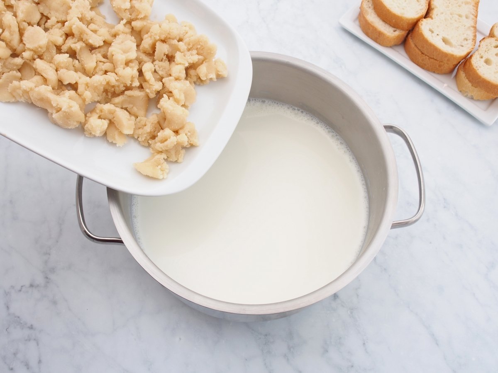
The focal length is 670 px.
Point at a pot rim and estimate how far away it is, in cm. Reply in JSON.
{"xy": [316, 292], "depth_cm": 50.4}
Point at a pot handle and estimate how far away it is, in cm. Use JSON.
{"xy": [418, 176], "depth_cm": 56.4}
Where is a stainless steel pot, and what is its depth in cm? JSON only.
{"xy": [357, 139], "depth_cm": 61.0}
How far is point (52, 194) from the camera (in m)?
0.65
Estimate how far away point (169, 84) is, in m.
0.52
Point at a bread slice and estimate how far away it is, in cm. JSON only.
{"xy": [425, 59], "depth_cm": 69.1}
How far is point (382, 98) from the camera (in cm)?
69.8
